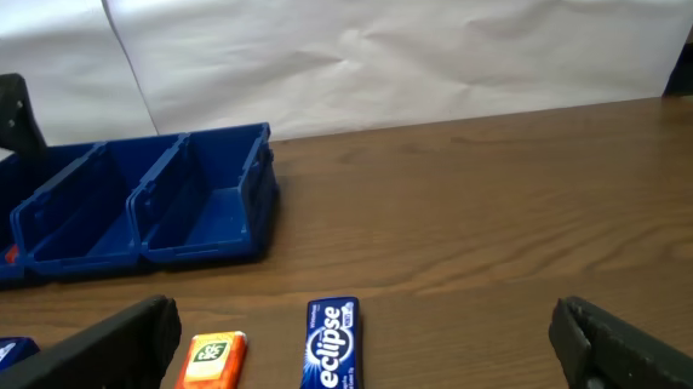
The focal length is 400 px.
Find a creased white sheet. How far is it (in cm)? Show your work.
Location: (315, 43)
Edge pixels: (125, 45), (681, 45)
Apparent size = 681 - 125 = 556 px
Real size ≈ 80.0 cm
Depth = focal length · real size / apparent size = 400 · 80.0 / 556 = 57.6 cm
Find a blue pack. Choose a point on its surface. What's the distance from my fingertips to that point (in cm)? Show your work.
Where the fingertips would meet: at (372, 296), depth ≈ 9.9 cm
Blue pack: at (333, 330), depth ≈ 27.2 cm
Ahead = object depth - fingertip depth = 27.2 - 9.9 = 17.3 cm
Right of the fingertips ≈ -2.6 cm
Down from the fingertips ≈ 7.6 cm
Straight-line distance = √(ahead² + right² + down²) = √(17.3² + (-2.6)² + 7.6²) = 19.1 cm
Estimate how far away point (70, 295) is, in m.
0.363
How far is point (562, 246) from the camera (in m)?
0.358
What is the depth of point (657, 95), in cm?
63.5
